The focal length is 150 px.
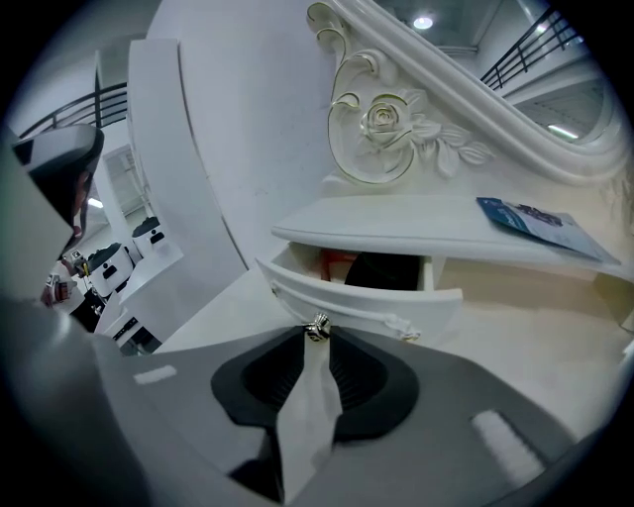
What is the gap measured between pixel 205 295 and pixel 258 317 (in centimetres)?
68.1

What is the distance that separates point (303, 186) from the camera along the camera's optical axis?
326 millimetres

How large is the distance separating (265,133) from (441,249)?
41.3 cm

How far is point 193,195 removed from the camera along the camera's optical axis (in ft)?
1.741

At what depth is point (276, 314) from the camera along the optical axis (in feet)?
0.597

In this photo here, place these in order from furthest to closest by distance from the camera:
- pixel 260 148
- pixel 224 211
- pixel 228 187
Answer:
pixel 224 211 > pixel 228 187 > pixel 260 148

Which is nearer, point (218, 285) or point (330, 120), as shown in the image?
point (330, 120)

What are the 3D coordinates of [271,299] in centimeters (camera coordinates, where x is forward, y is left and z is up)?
(20.6, 6.6, -6.7)

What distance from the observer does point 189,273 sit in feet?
1.859

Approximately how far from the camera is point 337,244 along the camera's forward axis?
11.7cm

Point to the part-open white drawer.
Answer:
(347, 298)

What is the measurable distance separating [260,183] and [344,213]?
349mm

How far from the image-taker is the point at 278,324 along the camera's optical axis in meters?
0.169

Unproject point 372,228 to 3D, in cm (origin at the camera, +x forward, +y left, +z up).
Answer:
(11.5, -4.5, 2.0)

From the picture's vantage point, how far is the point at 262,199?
0.432 metres

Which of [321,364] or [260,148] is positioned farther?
[260,148]

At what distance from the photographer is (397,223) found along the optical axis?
11.4 centimetres

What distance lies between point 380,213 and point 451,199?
0.097 meters
